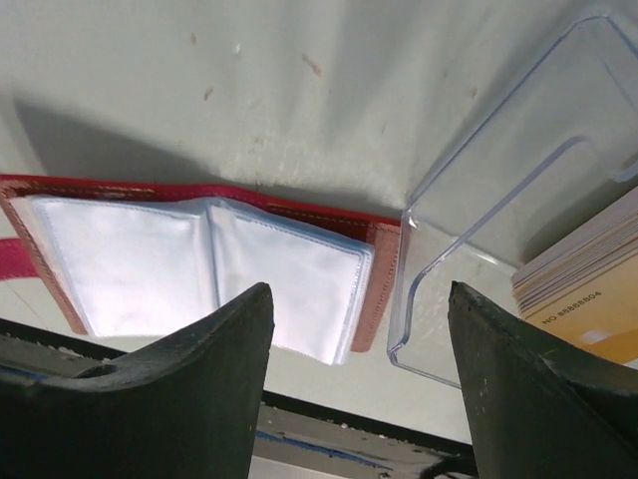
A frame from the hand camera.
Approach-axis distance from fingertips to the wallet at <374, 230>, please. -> approx. 34 millimetres
